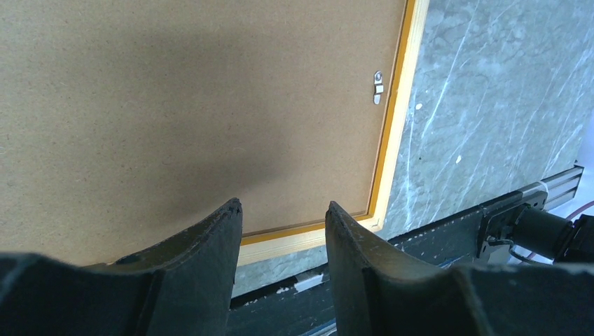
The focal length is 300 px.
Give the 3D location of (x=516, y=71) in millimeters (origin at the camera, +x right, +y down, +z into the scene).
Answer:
(258, -116, 350)

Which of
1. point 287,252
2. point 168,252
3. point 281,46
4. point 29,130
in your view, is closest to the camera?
point 168,252

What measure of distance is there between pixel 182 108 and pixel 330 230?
96 mm

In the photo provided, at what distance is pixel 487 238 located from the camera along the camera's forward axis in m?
0.42

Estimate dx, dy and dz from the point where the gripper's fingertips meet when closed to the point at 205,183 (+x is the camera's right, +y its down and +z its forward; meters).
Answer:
(-0.046, -0.010, 0.024)

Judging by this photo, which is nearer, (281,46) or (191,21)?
(191,21)

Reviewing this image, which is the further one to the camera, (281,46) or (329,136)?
(329,136)

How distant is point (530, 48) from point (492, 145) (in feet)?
0.39

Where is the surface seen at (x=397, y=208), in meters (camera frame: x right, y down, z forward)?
(0.101, 0.039, 0.301)

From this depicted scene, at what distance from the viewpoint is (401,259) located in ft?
0.26

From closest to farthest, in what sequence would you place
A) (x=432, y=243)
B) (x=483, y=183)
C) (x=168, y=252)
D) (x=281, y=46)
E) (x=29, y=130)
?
1. (x=168, y=252)
2. (x=29, y=130)
3. (x=281, y=46)
4. (x=432, y=243)
5. (x=483, y=183)

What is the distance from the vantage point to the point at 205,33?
0.489ft

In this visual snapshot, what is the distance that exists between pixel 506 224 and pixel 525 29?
0.27 metres

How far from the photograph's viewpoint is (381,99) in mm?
229

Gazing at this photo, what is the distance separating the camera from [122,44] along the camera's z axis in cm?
13.2

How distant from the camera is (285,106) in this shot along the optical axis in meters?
0.19

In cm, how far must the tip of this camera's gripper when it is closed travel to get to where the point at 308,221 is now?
8.1

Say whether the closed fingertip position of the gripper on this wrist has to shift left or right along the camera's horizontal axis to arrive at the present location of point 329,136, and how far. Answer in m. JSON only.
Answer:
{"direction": "right", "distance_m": 0.029}

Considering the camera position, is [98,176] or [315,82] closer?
[98,176]

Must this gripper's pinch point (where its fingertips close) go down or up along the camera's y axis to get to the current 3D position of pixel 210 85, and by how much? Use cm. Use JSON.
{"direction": "up", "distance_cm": 6.2}

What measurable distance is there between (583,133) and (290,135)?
0.64 meters

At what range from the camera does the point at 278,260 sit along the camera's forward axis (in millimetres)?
235

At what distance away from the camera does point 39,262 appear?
0.04 metres

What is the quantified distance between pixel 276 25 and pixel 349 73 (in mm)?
62

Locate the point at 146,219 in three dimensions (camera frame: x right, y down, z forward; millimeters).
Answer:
(-80, 26, 161)

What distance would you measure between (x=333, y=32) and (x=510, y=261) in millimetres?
537

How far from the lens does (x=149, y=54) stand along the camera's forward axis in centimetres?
13.9
